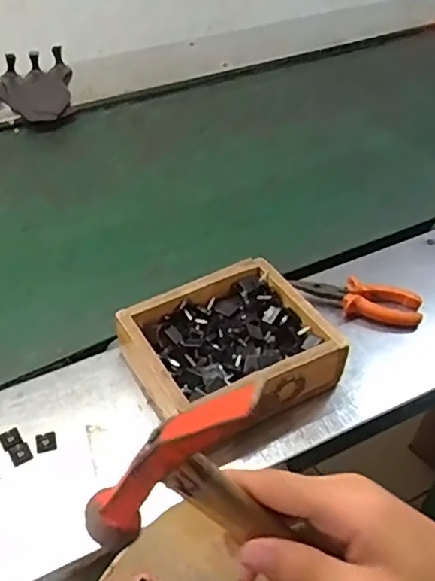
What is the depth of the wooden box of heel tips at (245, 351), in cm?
57.0
